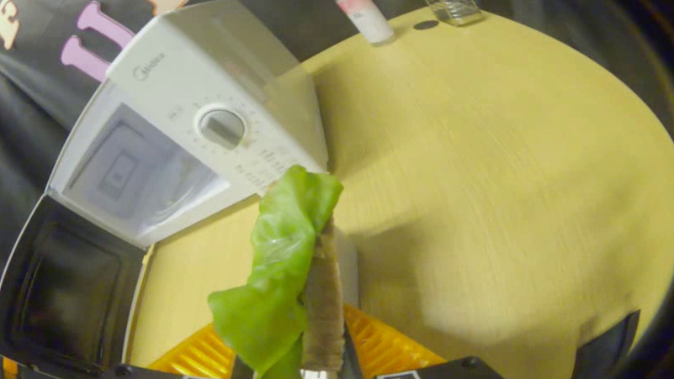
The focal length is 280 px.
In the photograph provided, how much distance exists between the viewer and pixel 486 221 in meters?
0.17

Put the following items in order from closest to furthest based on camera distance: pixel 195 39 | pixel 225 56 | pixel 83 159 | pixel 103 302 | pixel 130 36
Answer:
pixel 195 39 → pixel 225 56 → pixel 83 159 → pixel 103 302 → pixel 130 36

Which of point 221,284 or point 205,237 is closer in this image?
point 221,284

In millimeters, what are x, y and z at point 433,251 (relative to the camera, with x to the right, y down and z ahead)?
(70, 48, 178)

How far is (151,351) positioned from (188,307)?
0.12 meters

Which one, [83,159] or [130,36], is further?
[130,36]

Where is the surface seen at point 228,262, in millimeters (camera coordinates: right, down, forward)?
(-121, 95, 279)

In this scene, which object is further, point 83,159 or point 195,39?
point 83,159

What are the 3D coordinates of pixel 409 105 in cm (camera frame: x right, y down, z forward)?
(8.7, -10.9, 29.2)

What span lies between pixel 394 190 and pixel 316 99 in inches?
9.13

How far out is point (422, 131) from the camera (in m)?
0.26

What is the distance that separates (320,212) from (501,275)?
12.8cm

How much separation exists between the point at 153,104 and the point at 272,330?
0.21 metres

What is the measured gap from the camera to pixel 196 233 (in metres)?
0.35

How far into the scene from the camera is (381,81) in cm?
35.4

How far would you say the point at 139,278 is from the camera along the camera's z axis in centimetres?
36.0

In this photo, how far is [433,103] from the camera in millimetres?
273

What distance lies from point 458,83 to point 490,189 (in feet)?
0.55

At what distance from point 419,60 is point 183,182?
1.360 ft

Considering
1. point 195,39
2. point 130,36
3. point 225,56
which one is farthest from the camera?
point 130,36

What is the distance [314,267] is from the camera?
11.1cm

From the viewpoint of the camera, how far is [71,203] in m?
0.26

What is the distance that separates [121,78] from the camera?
14.7 centimetres
